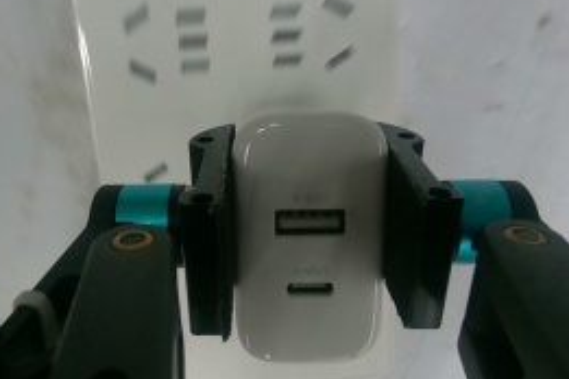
Reading the image from its top edge downward, does the USB port at x=297, y=221 come after the charger at x=306, y=155?
yes
Suppose the image is mirrored top-to-bottom; is the USB port at x=297, y=221 then positioned higher in it than the charger at x=306, y=155?
yes
